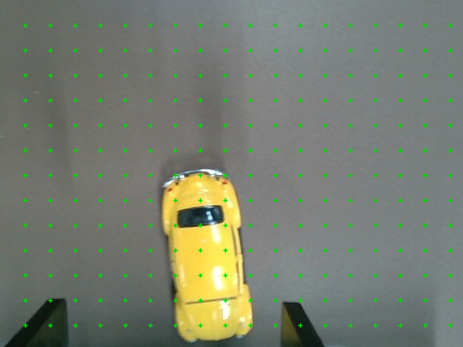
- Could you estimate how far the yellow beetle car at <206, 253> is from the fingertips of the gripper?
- 4.2 cm
